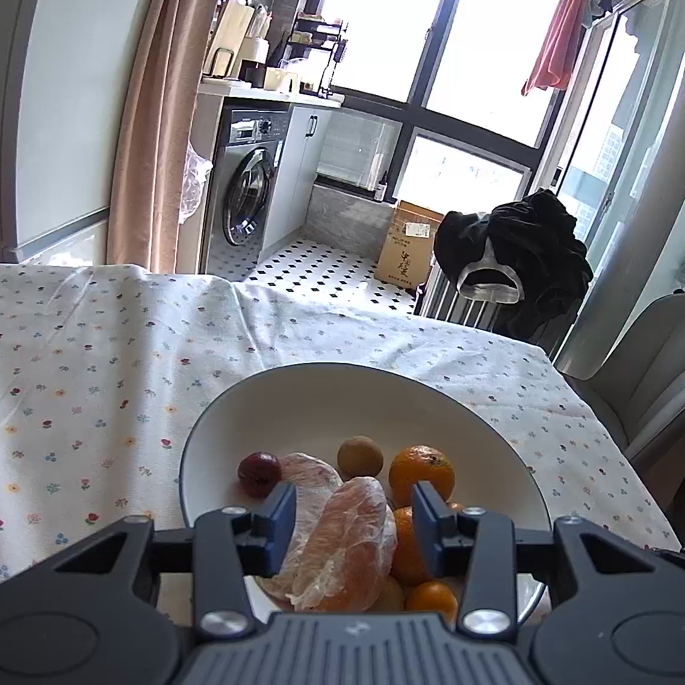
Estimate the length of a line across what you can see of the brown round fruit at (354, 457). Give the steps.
Physical size ~ 2.8 cm
Opposite edges: (336, 460), (382, 454)
Size in the image = sqrt((382 - 336)**2 + (460 - 454)**2) = 46 px
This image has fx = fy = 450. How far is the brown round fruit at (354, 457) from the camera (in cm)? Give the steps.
Distance from the camera = focal length * physical size / size in the image = 450 * 2.8 / 46 = 27.4 cm
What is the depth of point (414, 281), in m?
2.466
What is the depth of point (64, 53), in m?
0.563
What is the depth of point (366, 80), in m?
2.312
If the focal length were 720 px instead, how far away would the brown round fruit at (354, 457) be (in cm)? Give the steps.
Distance from the camera = focal length * physical size / size in the image = 720 * 2.8 / 46 = 43.8 cm
